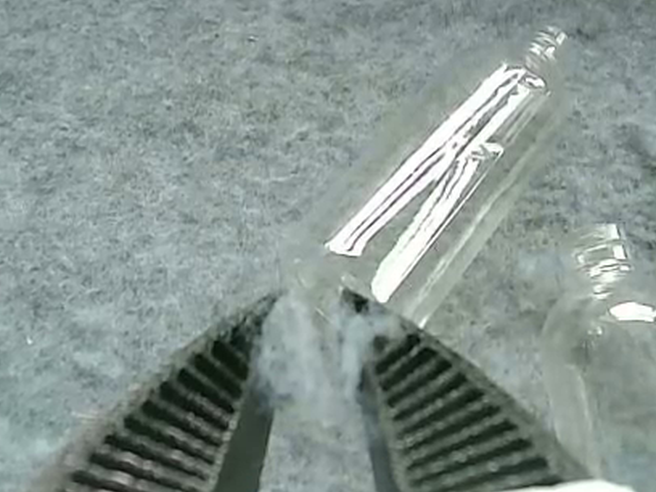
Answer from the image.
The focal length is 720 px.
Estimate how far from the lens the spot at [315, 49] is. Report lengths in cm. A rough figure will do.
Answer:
Around 25 centimetres.
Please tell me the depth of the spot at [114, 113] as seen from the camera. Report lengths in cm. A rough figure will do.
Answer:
Around 23 centimetres.
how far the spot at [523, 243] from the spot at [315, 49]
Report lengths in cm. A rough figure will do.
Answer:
Around 10 centimetres.
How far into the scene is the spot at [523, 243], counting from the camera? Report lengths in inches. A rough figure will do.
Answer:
Around 9 inches.
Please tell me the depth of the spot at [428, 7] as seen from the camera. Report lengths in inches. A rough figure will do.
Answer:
Around 10 inches.
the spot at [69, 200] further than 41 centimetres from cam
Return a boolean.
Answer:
False
